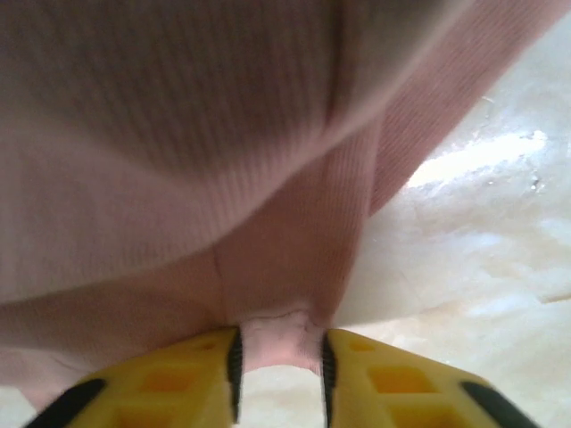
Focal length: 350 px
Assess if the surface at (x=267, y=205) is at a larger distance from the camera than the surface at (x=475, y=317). no
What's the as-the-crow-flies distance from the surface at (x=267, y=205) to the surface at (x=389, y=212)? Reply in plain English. About 1.1 in apart.
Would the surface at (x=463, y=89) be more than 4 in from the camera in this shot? no
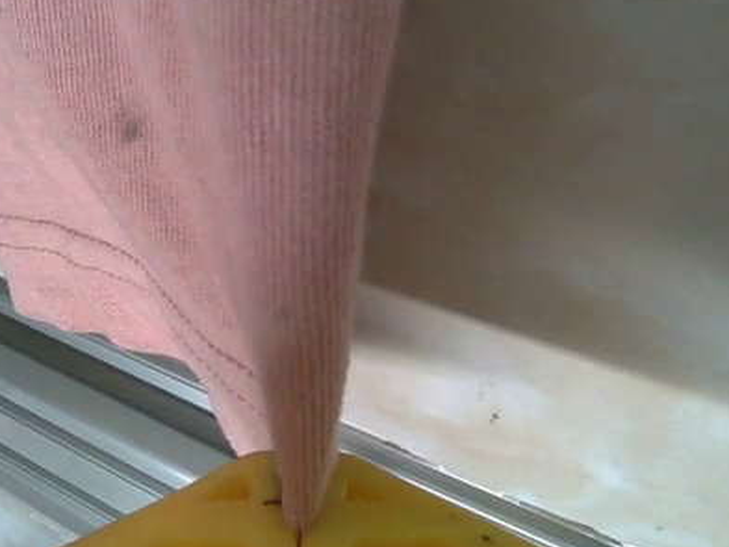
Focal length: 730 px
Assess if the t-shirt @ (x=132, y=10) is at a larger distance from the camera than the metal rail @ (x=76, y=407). no
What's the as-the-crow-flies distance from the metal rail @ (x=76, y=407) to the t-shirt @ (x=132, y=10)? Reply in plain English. About 5.3 in apart.
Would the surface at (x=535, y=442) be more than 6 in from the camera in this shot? no
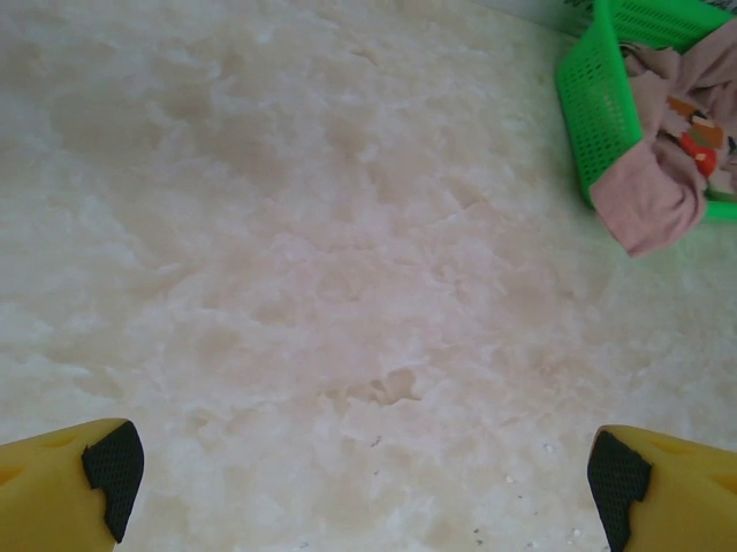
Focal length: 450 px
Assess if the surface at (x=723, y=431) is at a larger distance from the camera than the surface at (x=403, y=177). yes
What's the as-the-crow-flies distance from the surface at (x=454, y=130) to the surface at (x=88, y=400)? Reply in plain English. About 15.2 in apart.
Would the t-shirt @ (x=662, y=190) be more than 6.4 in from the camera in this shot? yes
